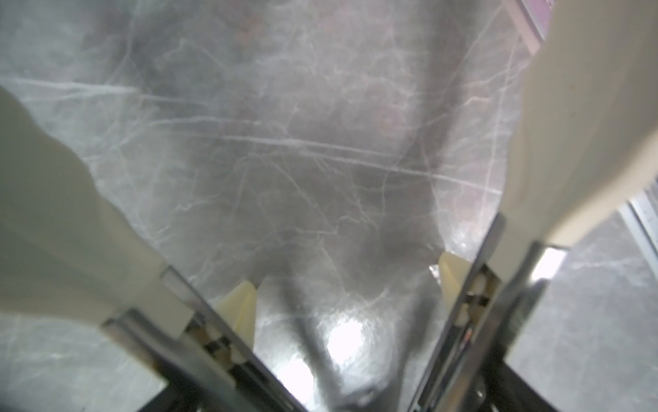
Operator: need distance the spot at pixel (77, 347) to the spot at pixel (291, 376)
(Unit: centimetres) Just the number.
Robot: 8.5
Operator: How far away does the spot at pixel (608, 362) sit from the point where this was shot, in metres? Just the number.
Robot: 0.102
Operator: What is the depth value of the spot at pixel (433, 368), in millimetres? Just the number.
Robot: 74
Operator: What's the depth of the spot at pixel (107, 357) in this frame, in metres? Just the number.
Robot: 0.104
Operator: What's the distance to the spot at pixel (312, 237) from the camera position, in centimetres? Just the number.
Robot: 9.2
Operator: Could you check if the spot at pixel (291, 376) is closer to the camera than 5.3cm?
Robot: nope
